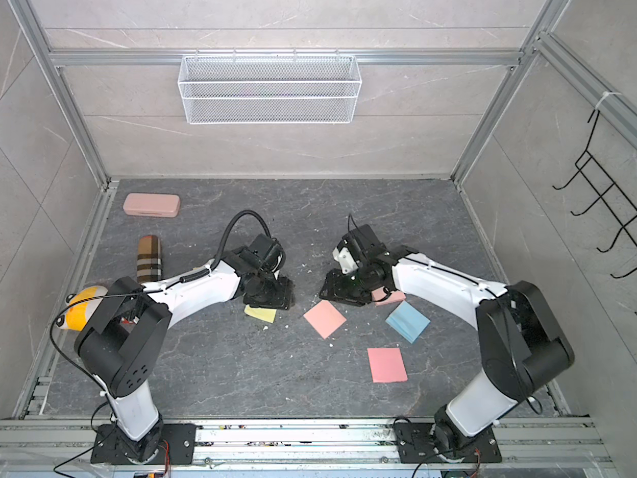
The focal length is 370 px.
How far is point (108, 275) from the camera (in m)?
1.004
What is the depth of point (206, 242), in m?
1.073
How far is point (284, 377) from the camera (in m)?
0.839
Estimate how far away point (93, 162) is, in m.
1.182
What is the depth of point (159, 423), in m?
0.661
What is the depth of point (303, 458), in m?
0.743
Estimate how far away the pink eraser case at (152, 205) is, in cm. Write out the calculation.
Real span ≈ 17.5 cm
Edge pixels: (123, 205), (180, 205)
Apparent span = 180 - 123 = 57 px
Depth = focal length · real span / apparent span = 370 · 17.5 / 57 = 113.6 cm
